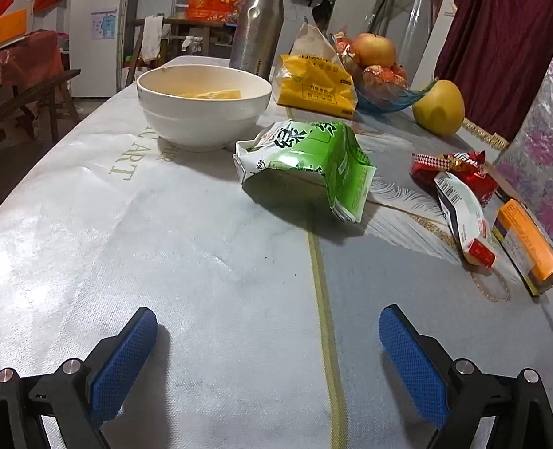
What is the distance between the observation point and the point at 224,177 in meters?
0.21

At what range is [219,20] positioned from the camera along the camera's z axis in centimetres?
150.0

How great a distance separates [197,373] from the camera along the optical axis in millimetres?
101

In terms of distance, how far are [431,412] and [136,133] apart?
28.7cm

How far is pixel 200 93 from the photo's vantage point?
0.25 meters

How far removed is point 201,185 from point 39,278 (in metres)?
0.13

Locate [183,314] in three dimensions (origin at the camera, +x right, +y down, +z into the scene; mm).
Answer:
(-44, 43, 119)

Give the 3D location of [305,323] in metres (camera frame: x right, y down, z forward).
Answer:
(0.015, 0.050, 0.132)

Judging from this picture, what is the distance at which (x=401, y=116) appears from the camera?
53.0 cm

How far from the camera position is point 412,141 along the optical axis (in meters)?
0.41

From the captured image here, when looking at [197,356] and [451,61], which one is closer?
[197,356]

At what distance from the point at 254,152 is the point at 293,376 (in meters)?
0.14

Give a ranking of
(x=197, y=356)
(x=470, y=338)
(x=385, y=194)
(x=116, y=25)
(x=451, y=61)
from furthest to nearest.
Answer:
(x=116, y=25)
(x=451, y=61)
(x=385, y=194)
(x=470, y=338)
(x=197, y=356)

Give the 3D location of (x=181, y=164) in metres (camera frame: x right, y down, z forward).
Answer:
(-0.075, -0.048, 0.205)

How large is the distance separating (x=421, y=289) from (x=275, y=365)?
0.384ft

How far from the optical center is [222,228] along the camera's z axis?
16.7 centimetres

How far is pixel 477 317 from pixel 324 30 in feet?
7.70

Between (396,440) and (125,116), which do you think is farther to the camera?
(125,116)

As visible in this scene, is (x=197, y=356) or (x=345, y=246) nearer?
(x=197, y=356)

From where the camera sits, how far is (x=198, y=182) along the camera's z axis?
0.637ft

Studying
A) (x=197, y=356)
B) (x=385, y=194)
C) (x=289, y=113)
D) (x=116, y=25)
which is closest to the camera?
(x=197, y=356)

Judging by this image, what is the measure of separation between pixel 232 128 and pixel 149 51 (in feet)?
6.43

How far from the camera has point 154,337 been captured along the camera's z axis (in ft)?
0.34
